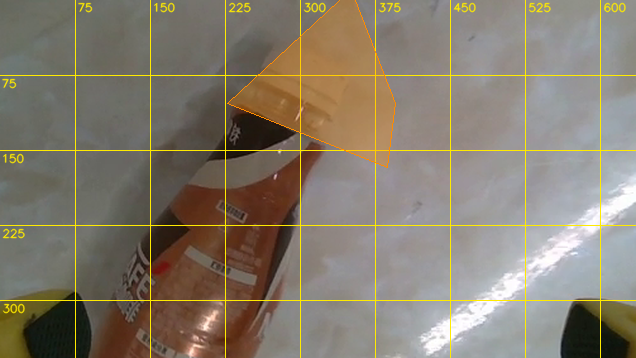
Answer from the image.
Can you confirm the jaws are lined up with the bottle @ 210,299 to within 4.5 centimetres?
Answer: no
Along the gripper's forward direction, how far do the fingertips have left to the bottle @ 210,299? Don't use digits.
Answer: five centimetres
